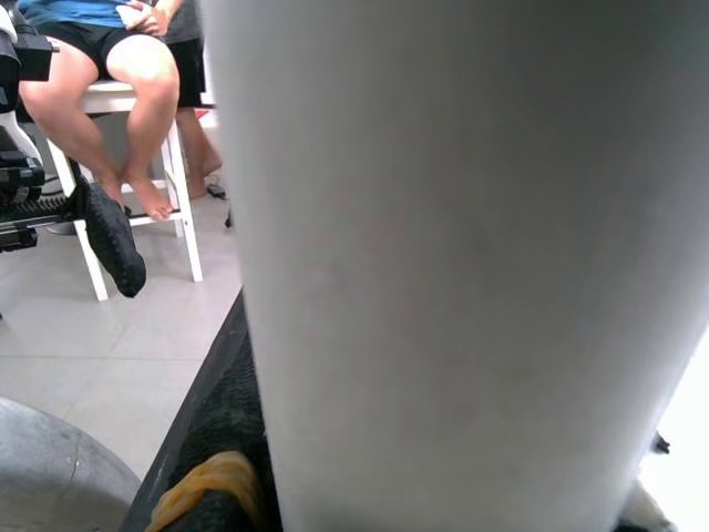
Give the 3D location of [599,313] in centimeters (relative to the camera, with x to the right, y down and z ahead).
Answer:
(2.5, 0.5, 4.5)

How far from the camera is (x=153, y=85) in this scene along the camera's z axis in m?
1.063

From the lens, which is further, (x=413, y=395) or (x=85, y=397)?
(x=85, y=397)

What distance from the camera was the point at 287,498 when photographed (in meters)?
0.064

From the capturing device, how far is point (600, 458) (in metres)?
0.055

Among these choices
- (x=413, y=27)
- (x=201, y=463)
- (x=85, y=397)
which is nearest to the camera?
(x=413, y=27)

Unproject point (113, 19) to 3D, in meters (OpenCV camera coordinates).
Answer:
(-0.575, -0.579, 1.056)

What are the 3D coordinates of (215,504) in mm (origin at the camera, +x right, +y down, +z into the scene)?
(-19, 33, 60)

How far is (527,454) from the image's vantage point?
0.052 metres

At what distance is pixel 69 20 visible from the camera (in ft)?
3.339

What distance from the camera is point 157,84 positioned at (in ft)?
3.491

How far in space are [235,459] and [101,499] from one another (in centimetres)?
40.3

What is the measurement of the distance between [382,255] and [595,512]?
0.048 m

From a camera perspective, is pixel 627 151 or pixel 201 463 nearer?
pixel 627 151

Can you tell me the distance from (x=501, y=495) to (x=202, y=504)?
39 millimetres

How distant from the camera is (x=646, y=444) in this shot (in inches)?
2.35

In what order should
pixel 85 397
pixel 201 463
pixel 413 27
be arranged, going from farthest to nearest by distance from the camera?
pixel 85 397 > pixel 201 463 > pixel 413 27

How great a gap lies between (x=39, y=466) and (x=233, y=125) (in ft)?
1.287

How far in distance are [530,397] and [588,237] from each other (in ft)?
0.061

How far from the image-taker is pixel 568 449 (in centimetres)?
5.2

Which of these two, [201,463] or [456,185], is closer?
[456,185]

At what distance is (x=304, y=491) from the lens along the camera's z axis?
0.062 meters
